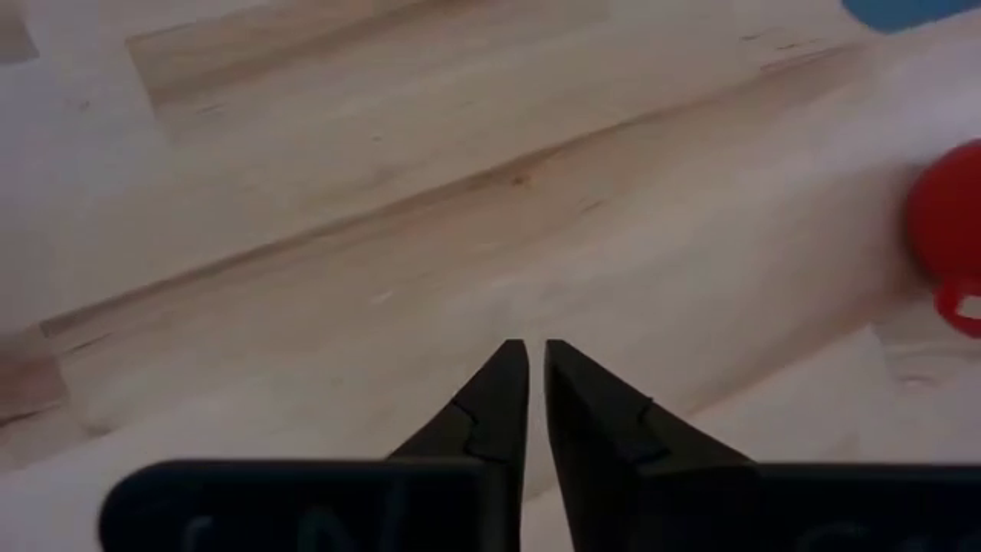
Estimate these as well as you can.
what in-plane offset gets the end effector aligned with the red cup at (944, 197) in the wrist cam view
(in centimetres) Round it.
right 21 cm, up 1 cm
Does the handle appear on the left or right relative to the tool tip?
right
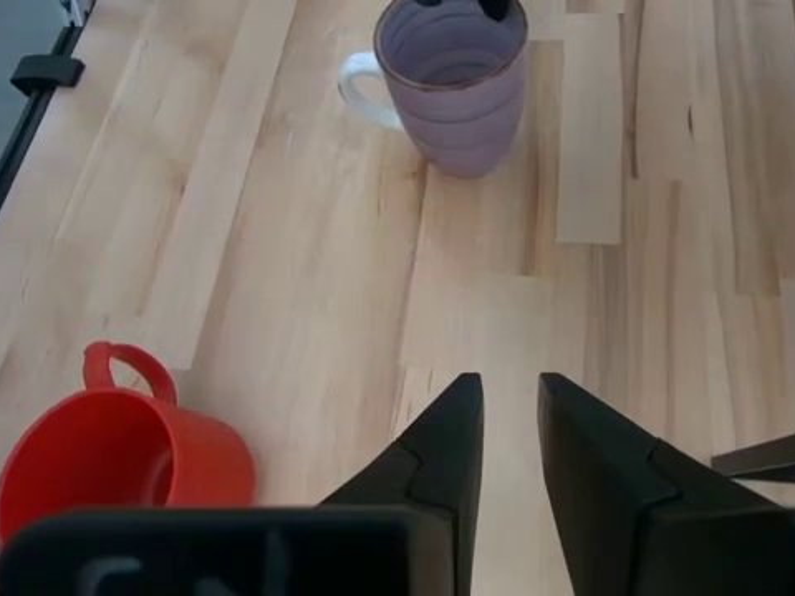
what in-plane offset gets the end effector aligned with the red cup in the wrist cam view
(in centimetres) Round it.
left 20 cm, down 12 cm
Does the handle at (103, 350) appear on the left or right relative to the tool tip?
left
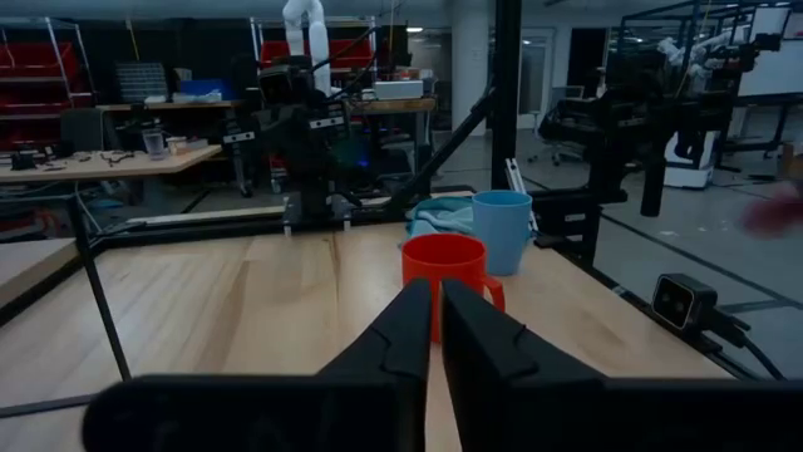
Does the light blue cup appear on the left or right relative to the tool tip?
right
